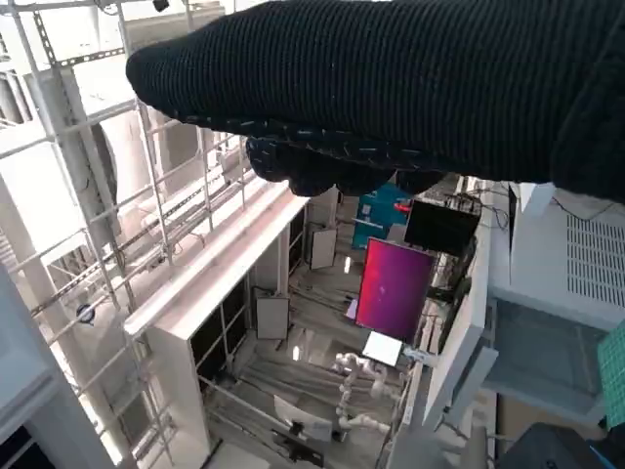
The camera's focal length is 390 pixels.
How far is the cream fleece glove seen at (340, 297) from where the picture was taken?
I don't see the cream fleece glove anywhere in the frame.
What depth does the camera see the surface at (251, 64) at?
70 millimeters
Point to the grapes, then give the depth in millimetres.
I'd need a view that shows the grapes, and this one doesn't.
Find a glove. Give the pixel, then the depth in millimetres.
(391, 88), 61 millimeters
